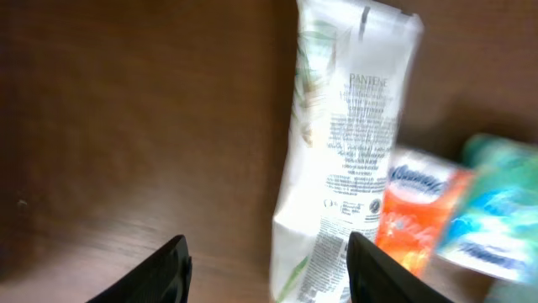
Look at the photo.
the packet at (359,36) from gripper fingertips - 10.9 centimetres
